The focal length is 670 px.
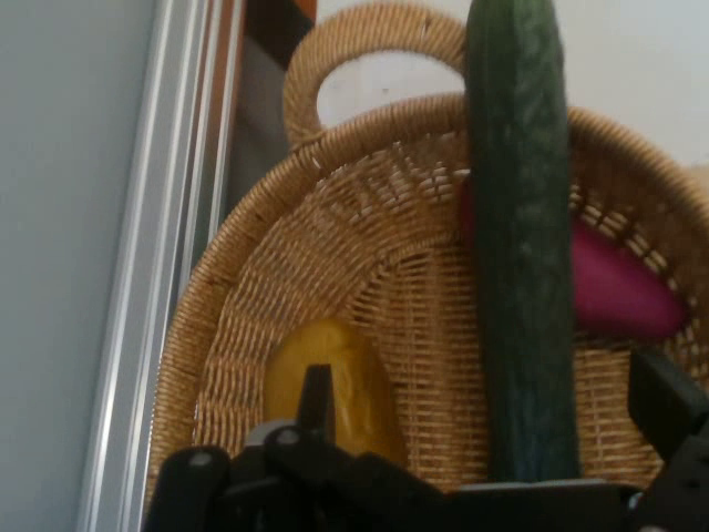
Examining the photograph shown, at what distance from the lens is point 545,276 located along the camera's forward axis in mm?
244

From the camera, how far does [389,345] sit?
0.346m

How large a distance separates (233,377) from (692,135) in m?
0.254

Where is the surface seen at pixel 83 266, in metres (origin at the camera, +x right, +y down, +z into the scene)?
(-0.202, 0.001, 0.502)

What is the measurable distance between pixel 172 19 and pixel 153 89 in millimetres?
66

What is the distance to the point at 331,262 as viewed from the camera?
0.353m

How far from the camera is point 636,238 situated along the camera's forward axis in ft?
0.933

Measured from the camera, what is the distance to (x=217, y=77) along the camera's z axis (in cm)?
59.8

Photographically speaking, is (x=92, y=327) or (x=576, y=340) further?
(x=92, y=327)

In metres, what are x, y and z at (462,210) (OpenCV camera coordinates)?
(0.053, -0.027, 0.332)

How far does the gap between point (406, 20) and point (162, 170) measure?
327 millimetres

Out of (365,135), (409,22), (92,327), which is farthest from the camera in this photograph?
(92,327)

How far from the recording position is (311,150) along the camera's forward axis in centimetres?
32.0

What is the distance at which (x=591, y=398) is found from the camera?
0.300 meters

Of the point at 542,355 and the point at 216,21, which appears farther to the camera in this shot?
the point at 216,21

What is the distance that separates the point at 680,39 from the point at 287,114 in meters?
0.204

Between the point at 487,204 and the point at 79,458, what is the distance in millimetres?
360

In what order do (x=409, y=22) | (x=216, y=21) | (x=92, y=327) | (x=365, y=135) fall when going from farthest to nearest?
(x=216, y=21) > (x=92, y=327) > (x=365, y=135) > (x=409, y=22)

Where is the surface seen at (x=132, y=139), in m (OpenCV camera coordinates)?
(-0.190, -0.108, 0.575)

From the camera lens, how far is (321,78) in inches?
11.71

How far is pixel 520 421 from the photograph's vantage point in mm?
247

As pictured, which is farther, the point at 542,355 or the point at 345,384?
the point at 345,384

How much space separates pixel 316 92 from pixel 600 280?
0.486ft
